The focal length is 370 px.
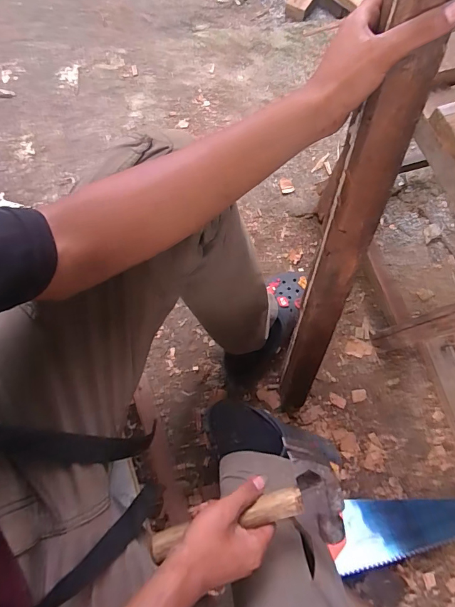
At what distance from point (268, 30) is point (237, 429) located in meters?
1.061

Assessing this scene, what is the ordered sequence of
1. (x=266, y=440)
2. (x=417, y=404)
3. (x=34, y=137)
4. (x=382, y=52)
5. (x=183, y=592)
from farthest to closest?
1. (x=34, y=137)
2. (x=417, y=404)
3. (x=266, y=440)
4. (x=183, y=592)
5. (x=382, y=52)

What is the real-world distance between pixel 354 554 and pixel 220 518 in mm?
362

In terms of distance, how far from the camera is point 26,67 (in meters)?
0.908

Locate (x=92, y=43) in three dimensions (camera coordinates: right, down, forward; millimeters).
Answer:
(-382, -737, 919)

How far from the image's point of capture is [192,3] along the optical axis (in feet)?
3.161

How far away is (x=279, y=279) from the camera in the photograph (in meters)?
0.769

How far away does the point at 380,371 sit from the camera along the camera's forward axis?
0.772 meters

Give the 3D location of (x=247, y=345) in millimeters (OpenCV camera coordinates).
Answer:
(32, 59, 630)

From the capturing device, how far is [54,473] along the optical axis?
39.3 cm

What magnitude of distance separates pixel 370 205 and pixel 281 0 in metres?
1.043

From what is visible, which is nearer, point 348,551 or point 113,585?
point 113,585

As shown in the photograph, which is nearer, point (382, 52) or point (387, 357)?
point (382, 52)

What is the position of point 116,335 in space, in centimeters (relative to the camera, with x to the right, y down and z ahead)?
(-11.9, 2.8, 40.7)

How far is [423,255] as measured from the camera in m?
0.835

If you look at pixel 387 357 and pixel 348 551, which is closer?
pixel 348 551

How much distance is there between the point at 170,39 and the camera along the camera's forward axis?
3.055 feet

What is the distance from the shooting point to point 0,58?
91.1cm

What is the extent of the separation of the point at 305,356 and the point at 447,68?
44.4 centimetres

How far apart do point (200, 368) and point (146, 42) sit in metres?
0.889

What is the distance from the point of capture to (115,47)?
0.914 m

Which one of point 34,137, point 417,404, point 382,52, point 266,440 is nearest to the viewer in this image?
point 382,52

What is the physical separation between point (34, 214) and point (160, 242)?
0.101 m
